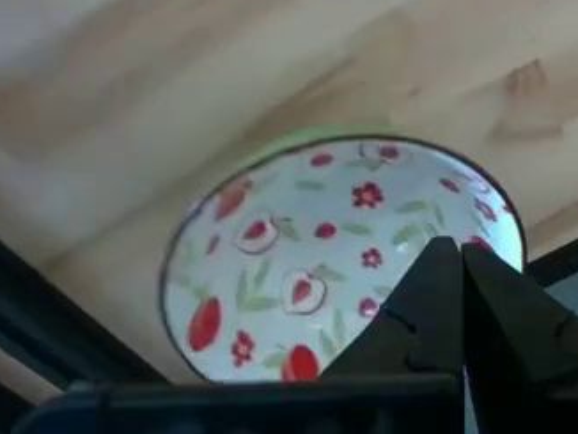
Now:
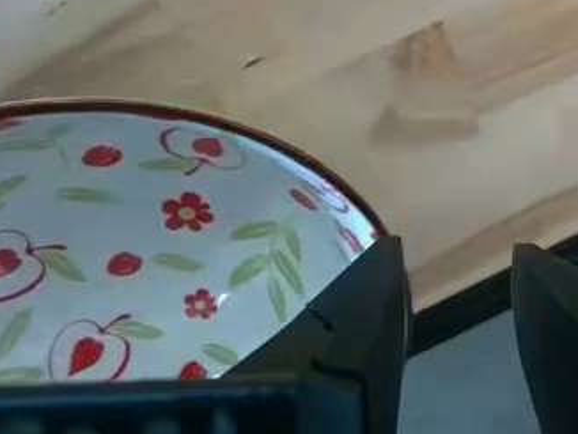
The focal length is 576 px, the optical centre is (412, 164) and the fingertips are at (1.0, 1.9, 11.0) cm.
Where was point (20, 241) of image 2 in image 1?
[267, 215]
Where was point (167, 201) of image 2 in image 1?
[356, 188]
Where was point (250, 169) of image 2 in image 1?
[413, 165]
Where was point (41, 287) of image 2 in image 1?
[277, 245]
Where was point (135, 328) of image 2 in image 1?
[330, 275]
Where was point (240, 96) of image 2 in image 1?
[401, 116]
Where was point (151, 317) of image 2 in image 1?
[340, 267]
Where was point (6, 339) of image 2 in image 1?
[258, 278]
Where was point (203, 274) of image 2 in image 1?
[374, 237]
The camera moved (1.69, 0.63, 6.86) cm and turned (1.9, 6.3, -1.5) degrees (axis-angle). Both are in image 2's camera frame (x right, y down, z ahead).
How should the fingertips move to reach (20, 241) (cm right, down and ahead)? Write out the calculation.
Match in image 1: (267, 215)
Lens distortion: small
With the camera's turn undone = (267, 215) rotated by (-1.9, -6.3, 1.5) degrees = (195, 232)
Parallax in x = 195 - 20 = 175 px
Pixels from centre = 195 - 412 = -217 px
Depth = (focal length * move right - pixels from centre * move ahead) / parallax = (576 * 1.69 - (-217) * 6.86) / 175 = (973.44 - (-1488.62)) / 175 = 2462.06 / 175 = 14.1 cm
Right of the camera = (x - centre x) * depth / focal length = (20 - 412) * 14.1 / 576 = -9.6 cm
Down from the camera = (y - centre y) * depth / focal length = (241 - 164) * 14.1 / 576 = 1.9 cm
From the fingertips = (right, down, depth) - fingertips = (-9.6, 1.9, 14.1) - (1.0, 1.9, 11.0) = (-10.6, 0.0, 3.1) cm
Between the fingers? no
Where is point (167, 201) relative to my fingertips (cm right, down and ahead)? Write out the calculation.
Match in image 1: (356, 188)
Lens distortion: small
With the camera's turn undone = (356, 188) rotated by (-1.9, -6.3, 1.5) degrees = (290, 205)
Parallax in x = 290 - 167 = 123 px
Pixels from centre = 290 - 412 = -122 px
Depth = (focal length * move right - pixels from centre * move ahead) / parallax = (576 * 1.69 - (-122) * 6.86) / 123 = (973.44 - (-836.92)) / 123 = 1810.36 / 123 = 14.7 cm
Right of the camera = (x - centre x) * depth / focal length = (167 - 412) * 14.7 / 576 = -6.3 cm
Down from the camera = (y - centre y) * depth / focal length = (201 - 164) * 14.7 / 576 = 0.9 cm
From the fingertips = (right, down, depth) - fingertips = (-6.3, 0.9, 14.7) - (1.0, 1.9, 11.0) = (-7.3, -1.0, 3.7) cm
Between the fingers? no
